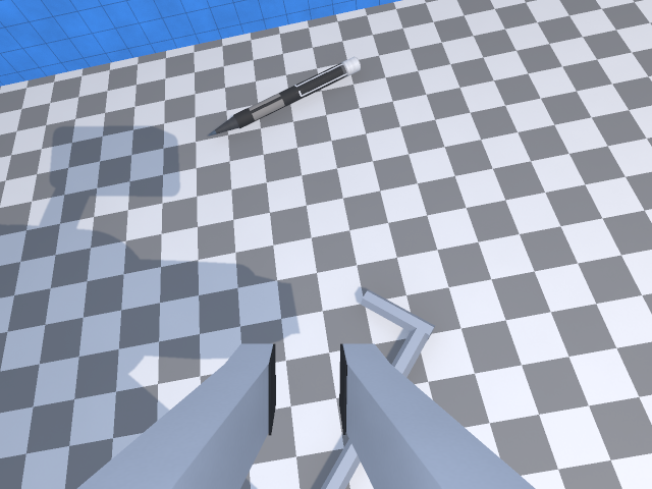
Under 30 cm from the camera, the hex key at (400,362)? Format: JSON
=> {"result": true}
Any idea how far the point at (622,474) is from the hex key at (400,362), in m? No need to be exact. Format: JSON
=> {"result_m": 0.09}
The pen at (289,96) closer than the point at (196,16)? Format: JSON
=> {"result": true}
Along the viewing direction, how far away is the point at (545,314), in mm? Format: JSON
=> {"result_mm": 201}
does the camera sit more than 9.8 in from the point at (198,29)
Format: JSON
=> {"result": true}
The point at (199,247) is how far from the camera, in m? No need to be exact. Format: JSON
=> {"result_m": 0.24}
